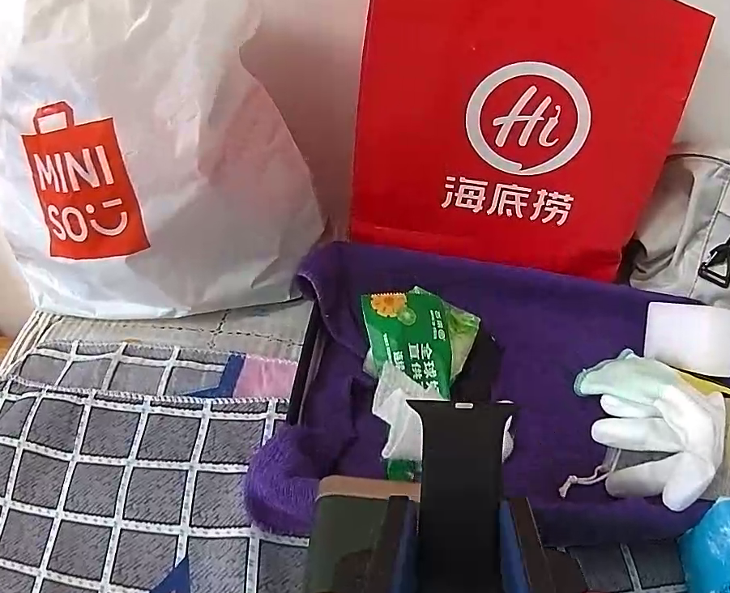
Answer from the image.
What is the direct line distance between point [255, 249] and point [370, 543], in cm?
Close to 21 centimetres.
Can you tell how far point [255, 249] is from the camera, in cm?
Estimated at 33 centimetres.
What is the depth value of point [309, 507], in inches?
9 inches, roughly.
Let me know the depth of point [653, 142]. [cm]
The depth is 31 centimetres.
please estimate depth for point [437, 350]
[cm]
I'd estimate 30 centimetres.
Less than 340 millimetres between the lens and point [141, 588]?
Yes.
